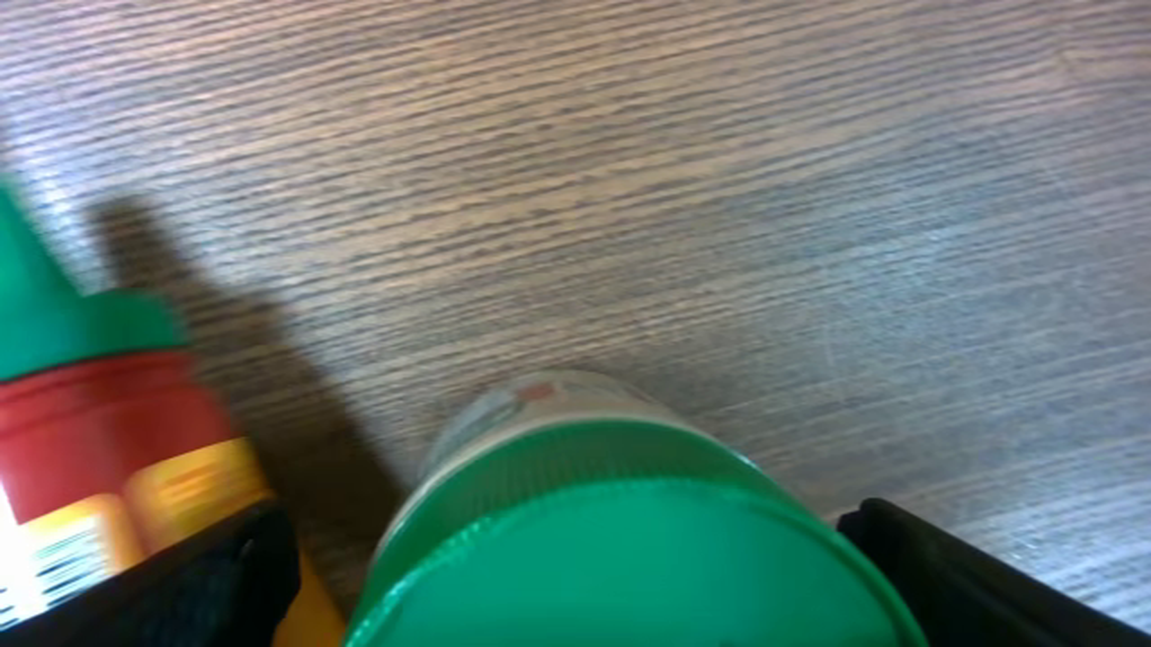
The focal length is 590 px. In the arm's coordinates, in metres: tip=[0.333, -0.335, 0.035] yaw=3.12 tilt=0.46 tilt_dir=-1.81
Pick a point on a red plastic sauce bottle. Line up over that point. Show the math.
Red plastic sauce bottle: at (130, 468)
Spot straight below the gripper: (553, 464)
Gap right in the picture ≈ -0.075 m
Gap up in the picture ≈ 0.008 m
Picture right, in the arm's axes = (cos(yaw), sin(yaw)) = (cos(3.12), sin(3.12)) = (-1.000, 0.022)
Picture up, in the arm's axes = (-sin(yaw), cos(yaw)) = (-0.022, -1.000)
Move = gap right × picture right + gap up × picture up = -0.075 × (-1.000, 0.022) + 0.008 × (-0.022, -1.000) = (0.075, -0.010) m
New position = tip + move = (0.333, -0.335) + (0.075, -0.010) = (0.408, -0.345) m
Length of the move = √(0.075² + (-0.010)²) = 0.076 m
Lined up before the move (within 0.02 m)? 0.076 ≥ 0.02, so no
